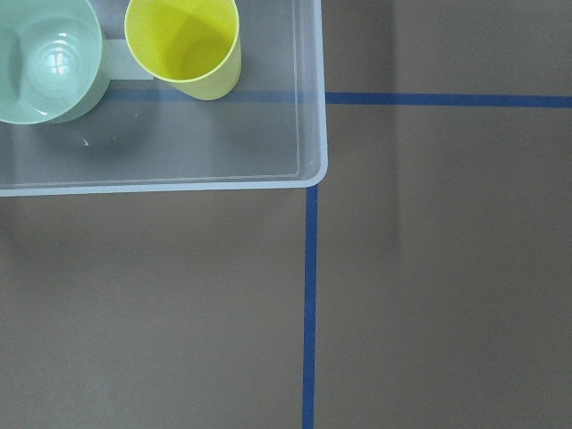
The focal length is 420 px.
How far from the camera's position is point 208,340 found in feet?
1.176

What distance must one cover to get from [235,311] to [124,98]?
0.678 feet

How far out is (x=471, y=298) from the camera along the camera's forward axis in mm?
356

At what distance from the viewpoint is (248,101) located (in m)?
0.357

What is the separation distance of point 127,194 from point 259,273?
13.3 centimetres

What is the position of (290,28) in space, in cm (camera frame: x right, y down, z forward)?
(0.3, -16.2, 35.6)

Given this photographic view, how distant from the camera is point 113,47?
0.358 m

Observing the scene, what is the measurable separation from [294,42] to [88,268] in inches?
10.35

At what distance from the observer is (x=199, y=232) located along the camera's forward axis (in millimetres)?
358

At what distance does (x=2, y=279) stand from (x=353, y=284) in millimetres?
305

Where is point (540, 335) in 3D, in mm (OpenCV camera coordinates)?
(218, 102, 356)

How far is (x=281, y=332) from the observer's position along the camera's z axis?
35.8cm

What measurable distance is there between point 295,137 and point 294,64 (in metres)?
0.062

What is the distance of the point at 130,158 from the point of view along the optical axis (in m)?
0.358

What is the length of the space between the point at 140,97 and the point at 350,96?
0.181 m

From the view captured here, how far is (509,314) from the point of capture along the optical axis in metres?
0.356

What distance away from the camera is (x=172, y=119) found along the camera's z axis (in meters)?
0.358

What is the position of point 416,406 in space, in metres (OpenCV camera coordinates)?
(0.111, 0.163, 0.357)
